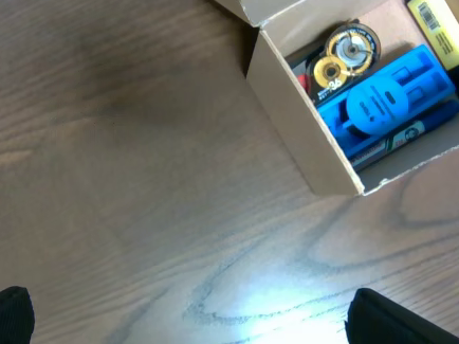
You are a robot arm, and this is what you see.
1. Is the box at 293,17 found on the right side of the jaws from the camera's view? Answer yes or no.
Yes.
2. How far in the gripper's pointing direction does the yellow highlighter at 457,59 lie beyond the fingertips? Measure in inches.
Roughly 10.1 inches.
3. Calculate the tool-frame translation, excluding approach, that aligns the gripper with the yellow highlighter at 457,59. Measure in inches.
It's 9.6 inches to the right and 1.5 inches up.
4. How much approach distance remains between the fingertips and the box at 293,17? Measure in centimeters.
The box at 293,17 is 20.9 centimeters ahead.
